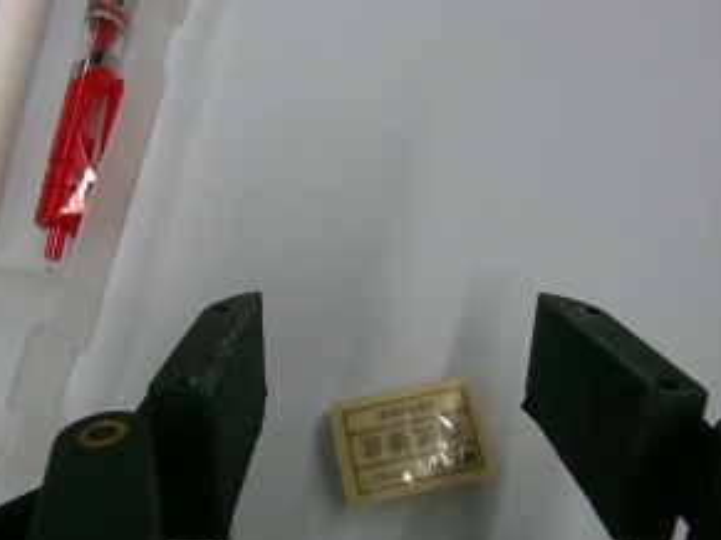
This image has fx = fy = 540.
Query: Let me know the length of the small eraser at (412, 447).
(A) 3.3 cm
(B) 15.2 cm
(C) 7.1 cm
Result: A
Query: Which one is more in the foreground, the small eraser at (412, 447) or the red pen?
(A) the small eraser
(B) the red pen
Result: A
Query: Give an estimate of the distance between the small eraser at (412, 447) and the red pen at (95, 85).
(A) 13.0 cm
(B) 25.0 cm
Result: A
Query: Quick check: width of the small eraser at (412, 447)?
(A) 1.2 cm
(B) 2.2 cm
Result: B
